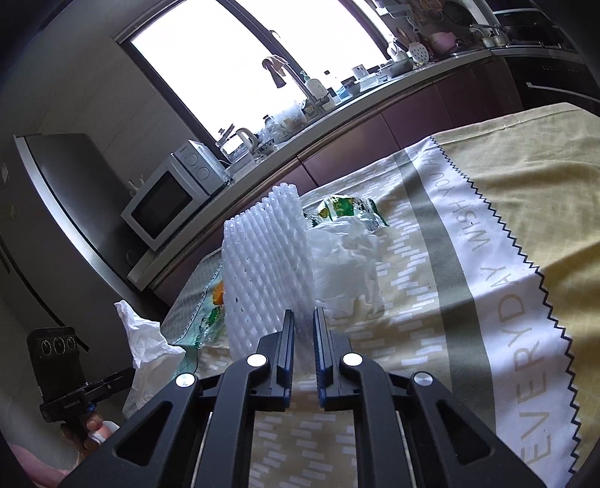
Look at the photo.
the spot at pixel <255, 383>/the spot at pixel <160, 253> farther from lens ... spot at pixel <160, 253>
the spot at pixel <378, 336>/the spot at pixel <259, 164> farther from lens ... spot at pixel <259, 164>
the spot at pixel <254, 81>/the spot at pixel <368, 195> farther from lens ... spot at pixel <254, 81>
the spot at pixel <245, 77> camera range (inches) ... 40.5
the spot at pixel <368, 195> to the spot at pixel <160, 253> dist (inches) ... 30.3
